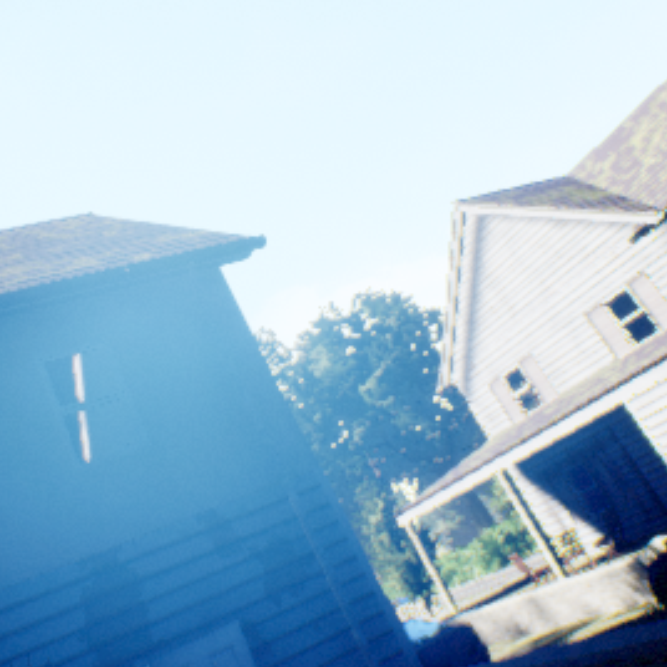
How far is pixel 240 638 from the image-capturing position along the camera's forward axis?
29.1 feet

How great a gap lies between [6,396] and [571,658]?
21.6 feet

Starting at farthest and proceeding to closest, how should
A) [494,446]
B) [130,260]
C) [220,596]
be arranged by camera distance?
[494,446], [130,260], [220,596]

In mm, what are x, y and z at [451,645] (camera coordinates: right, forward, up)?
(1988, 16403, -5805)

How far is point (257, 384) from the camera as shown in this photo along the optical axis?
36.5 ft

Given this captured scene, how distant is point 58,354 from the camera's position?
10013 millimetres

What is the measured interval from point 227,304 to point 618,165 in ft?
62.9

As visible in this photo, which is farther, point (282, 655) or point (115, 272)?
point (115, 272)

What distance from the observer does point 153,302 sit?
11.0m

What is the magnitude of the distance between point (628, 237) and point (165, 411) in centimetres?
1729

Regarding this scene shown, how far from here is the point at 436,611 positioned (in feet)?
188

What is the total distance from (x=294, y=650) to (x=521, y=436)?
45.3 feet

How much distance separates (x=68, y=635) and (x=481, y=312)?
22107mm

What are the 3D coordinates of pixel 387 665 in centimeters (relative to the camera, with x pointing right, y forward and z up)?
(49, 1011, -387)

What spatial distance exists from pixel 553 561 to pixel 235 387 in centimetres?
1423

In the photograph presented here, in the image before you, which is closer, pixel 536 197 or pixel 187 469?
pixel 187 469

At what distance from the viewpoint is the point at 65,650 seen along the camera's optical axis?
8.53 metres

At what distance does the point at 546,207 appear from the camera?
82.2ft

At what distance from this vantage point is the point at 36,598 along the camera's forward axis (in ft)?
28.3

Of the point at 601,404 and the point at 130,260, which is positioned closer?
the point at 130,260

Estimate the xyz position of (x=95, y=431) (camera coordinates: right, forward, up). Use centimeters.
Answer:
(-565, 1821, -230)

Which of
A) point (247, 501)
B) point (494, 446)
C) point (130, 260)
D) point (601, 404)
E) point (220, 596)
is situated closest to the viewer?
point (220, 596)

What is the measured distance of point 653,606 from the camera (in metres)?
17.6
